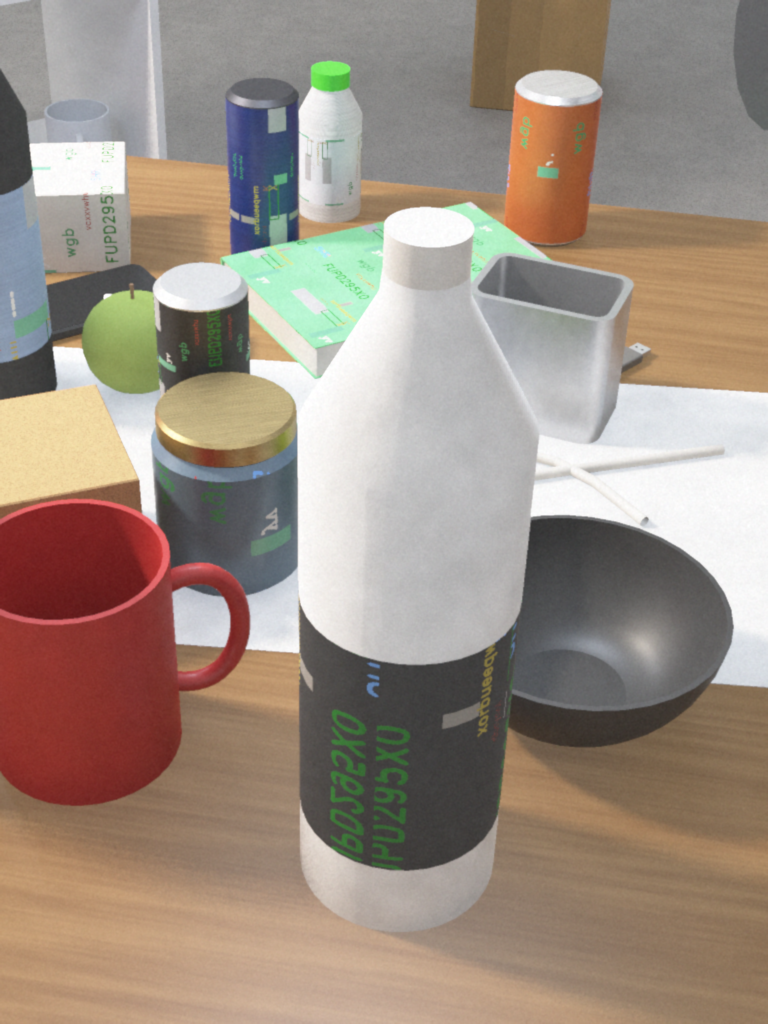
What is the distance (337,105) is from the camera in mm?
1163

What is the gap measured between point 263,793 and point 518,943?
142 millimetres

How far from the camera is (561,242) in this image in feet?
3.885

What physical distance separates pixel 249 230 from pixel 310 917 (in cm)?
60.9

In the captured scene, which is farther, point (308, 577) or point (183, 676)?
point (183, 676)

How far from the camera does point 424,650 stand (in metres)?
0.553

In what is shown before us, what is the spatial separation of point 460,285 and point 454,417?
44 millimetres

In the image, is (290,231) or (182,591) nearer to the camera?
(182,591)

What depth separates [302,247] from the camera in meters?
1.120

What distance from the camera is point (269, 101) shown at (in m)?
1.063

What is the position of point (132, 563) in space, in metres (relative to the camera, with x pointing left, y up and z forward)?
(0.121, -0.025, 0.720)

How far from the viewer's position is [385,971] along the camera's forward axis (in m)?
0.632

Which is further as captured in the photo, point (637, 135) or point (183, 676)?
point (637, 135)

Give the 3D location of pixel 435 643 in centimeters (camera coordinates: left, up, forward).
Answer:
(-1.9, -4.8, 55.2)

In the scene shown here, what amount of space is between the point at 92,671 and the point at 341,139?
63.8 cm

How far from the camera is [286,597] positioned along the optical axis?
0.828 m

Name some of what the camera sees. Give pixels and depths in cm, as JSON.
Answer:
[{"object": "mug", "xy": [101, 668], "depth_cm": 65.6}, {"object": "bottle", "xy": [330, 147], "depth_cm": 117.5}]

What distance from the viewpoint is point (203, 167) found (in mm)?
1294
